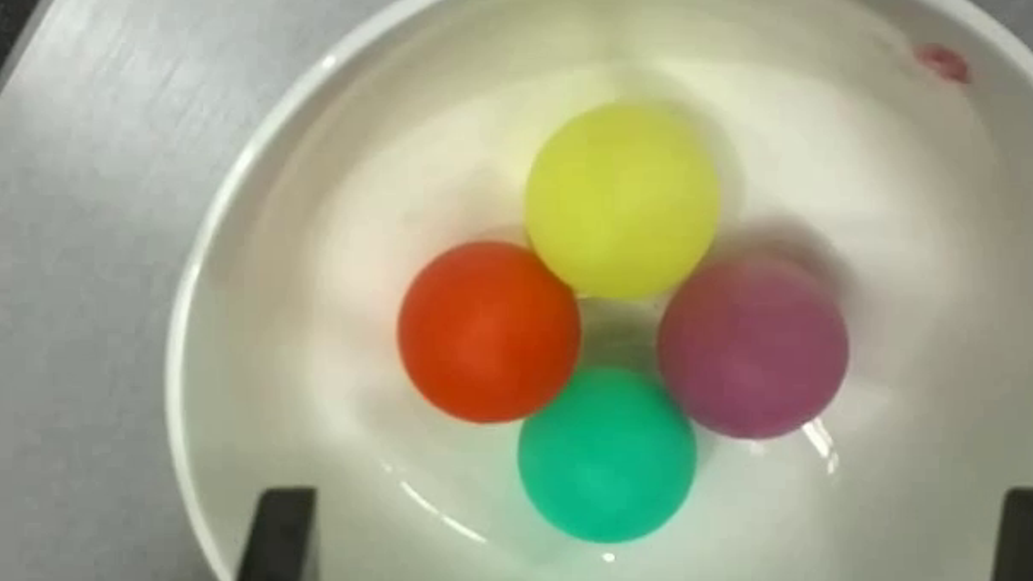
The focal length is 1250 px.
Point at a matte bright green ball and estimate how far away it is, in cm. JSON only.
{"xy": [610, 455], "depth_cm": 26.8}
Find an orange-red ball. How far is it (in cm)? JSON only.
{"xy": [489, 334], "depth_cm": 25.9}
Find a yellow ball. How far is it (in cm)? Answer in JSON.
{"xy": [624, 204], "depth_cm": 24.5}
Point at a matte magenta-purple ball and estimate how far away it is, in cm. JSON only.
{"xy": [755, 349], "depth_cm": 25.7}
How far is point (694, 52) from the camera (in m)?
0.250
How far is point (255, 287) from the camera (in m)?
0.247
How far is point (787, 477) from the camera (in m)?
0.291
